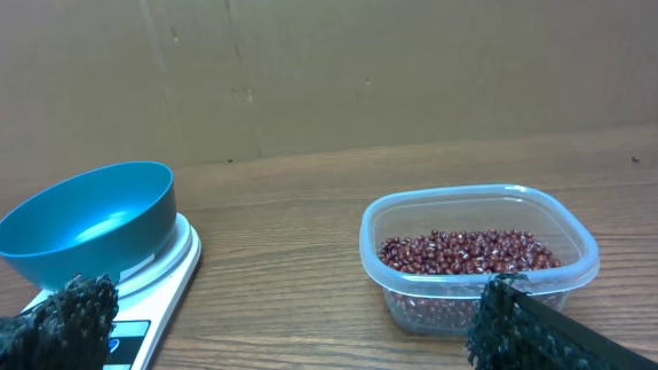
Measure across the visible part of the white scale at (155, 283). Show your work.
Physical size ≈ 5.7 cm
Opposite edges: (120, 281), (174, 307)
Size in pixels = √((174 - 120)² + (307 - 281)²) = 60 px
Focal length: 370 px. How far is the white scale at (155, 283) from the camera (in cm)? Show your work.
Distance = focal length · physical size / size in pixels = 370 · 5.7 / 60 = 35.1 cm
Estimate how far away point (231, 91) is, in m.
0.608
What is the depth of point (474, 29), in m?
0.519
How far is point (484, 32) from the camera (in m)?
0.520
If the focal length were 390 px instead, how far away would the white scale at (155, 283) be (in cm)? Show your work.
Distance = focal length · physical size / size in pixels = 390 · 5.7 / 60 = 37.0 cm
